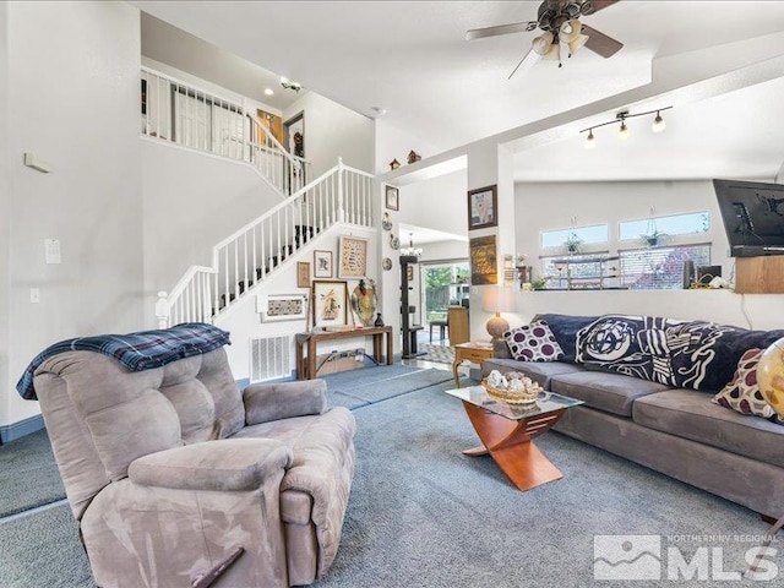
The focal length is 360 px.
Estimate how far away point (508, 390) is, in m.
2.262
